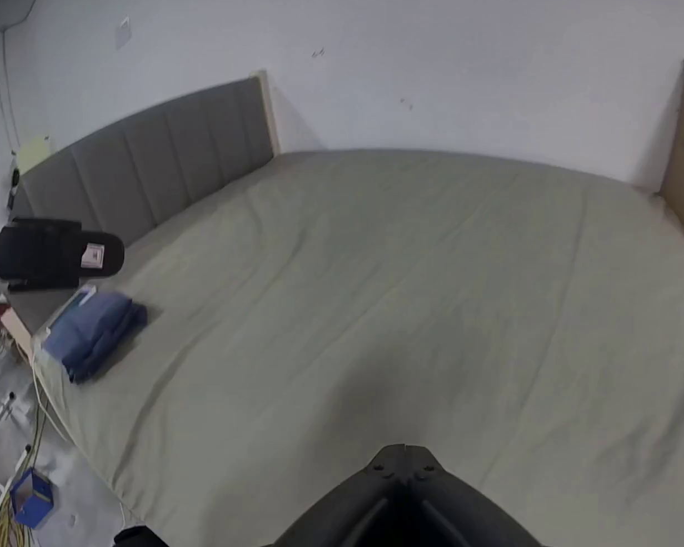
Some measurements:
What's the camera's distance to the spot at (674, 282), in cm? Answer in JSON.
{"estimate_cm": 33.5}
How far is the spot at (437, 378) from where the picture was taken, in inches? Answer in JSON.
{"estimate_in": 11.8}
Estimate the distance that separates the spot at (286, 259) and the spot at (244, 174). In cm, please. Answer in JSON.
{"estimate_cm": 79.8}
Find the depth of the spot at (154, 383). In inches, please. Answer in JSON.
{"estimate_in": 14.5}
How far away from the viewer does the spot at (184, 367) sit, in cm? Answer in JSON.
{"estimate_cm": 38.2}
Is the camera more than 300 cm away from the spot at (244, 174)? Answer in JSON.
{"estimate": false}
